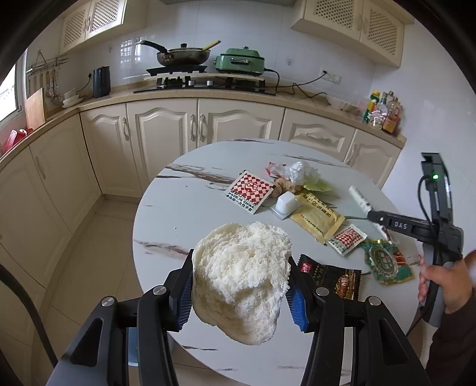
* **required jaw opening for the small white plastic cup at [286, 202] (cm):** 5
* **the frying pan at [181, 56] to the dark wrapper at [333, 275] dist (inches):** 47
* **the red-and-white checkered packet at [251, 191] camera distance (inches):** 15
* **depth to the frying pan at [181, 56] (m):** 0.80
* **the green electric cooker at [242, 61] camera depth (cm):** 78
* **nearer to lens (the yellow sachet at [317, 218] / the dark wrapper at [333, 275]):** dark wrapper
